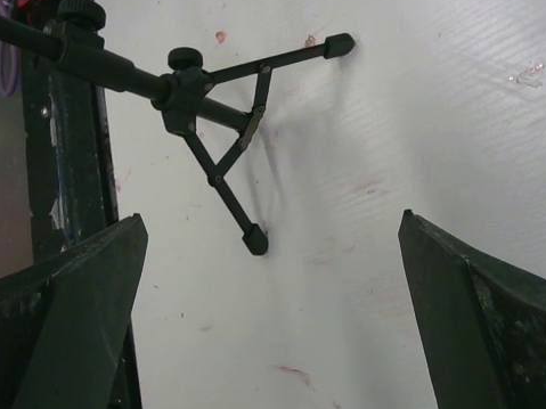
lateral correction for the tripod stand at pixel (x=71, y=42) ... left
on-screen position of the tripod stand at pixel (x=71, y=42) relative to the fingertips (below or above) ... above
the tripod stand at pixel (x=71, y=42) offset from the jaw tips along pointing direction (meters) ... 0.09
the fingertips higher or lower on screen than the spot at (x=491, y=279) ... higher
